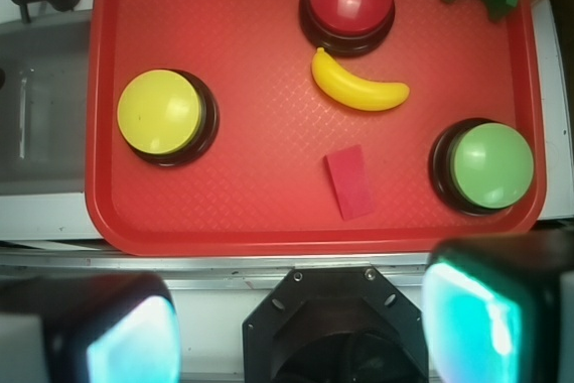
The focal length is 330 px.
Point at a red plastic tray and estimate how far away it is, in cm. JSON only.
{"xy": [200, 2], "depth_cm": 30.2}
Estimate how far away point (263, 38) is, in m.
0.299
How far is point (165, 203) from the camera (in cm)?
28.7
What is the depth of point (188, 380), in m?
0.272
